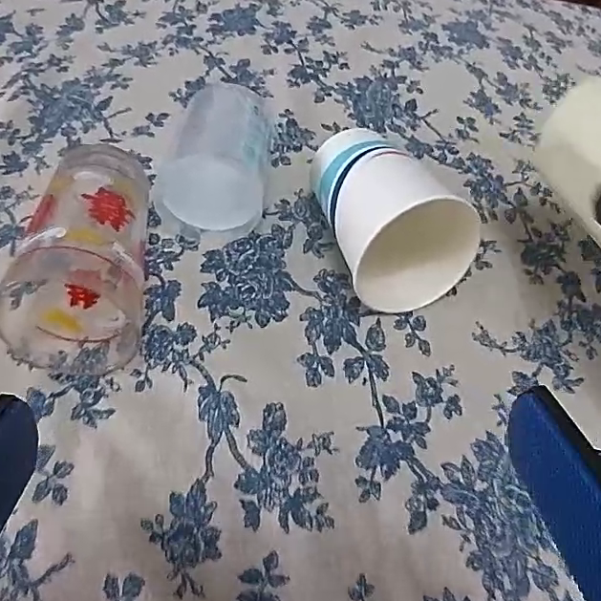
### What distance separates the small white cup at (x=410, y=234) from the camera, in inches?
Around 11 in.

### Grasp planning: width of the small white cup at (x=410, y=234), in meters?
Close to 0.06 m.

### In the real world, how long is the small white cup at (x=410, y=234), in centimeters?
I'd say 10 cm.

